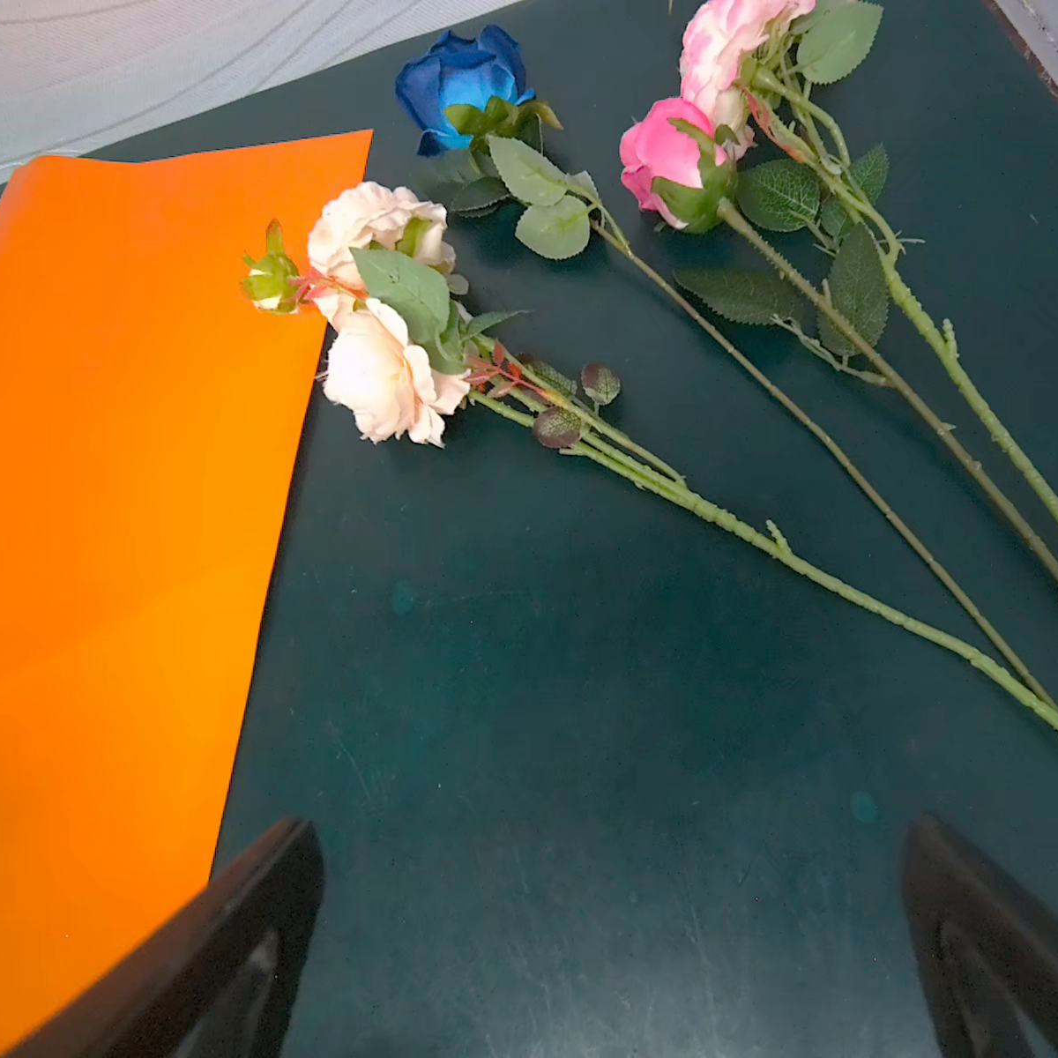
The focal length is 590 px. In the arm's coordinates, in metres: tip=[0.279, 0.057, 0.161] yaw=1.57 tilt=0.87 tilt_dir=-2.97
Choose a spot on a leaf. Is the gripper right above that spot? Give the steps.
Leaf: at (778, 196)
Where the gripper would land: (664, 806)
Offset right in the image ≈ 0.076 m
Offset up in the image ≈ 0.283 m
Image right, in the arm's axes = (cos(yaw), sin(yaw)) = (cos(1.57), sin(1.57)) = (0.001, 1.000)
Image up, in the arm's axes = (-sin(yaw), cos(yaw)) = (-1.000, 0.001)
Move = offset right * image right + offset up * image up = 0.076 * (0.001, 1.000) + 0.283 * (-1.000, 0.001) = (-0.283, 0.076) m
Target = tip + move = (0.279, 0.057) + (-0.283, 0.076) = (-0.004, 0.133) m
Distance to move = sqrt((-0.283)^2 + 0.076^2) = 0.293 m
Lined up (within 0.02 m)? 0.293 >= 0.02, so no
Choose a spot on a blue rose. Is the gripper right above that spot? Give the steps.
Blue rose: at (467, 71)
Where the gripper would land: (664, 806)
Offset right in the image ≈ -0.087 m
Offset up in the image ≈ 0.345 m
Image right, in the arm's axes = (cos(yaw), sin(yaw)) = (cos(1.57), sin(1.57)) = (0.001, 1.000)
Image up, in the arm's axes = (-sin(yaw), cos(yaw)) = (-1.000, 0.001)
Move = offset right * image right + offset up * image up = -0.087 * (0.001, 1.000) + 0.345 * (-1.000, 0.001) = (-0.345, -0.087) m
Target = tip + move = (0.279, 0.057) + (-0.345, -0.087) = (-0.066, -0.030) m
Distance to move = sqrt((-0.345)^2 + (-0.087)^2) = 0.356 m
Lined up (within 0.02 m)? 0.356 >= 0.02, so no
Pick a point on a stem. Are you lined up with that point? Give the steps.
Stem: at (620, 244)
Where the gripper would land: (664, 806)
Offset right in the image ≈ -0.011 m
Offset up in the image ≈ 0.263 m
Image right, in the arm's axes = (cos(yaw), sin(yaw)) = (cos(1.57), sin(1.57)) = (0.001, 1.000)
Image up, in the arm's axes = (-sin(yaw), cos(yaw)) = (-1.000, 0.001)
Move = offset right * image right + offset up * image up = -0.011 * (0.001, 1.000) + 0.263 * (-1.000, 0.001) = (-0.263, -0.011) m
Target = tip + move = (0.279, 0.057) + (-0.263, -0.011) = (0.016, 0.046) m
Distance to move = sqrt((-0.263)^2 + (-0.011)^2) = 0.263 m
Lined up (within 0.02 m)? 0.263 >= 0.02, so no
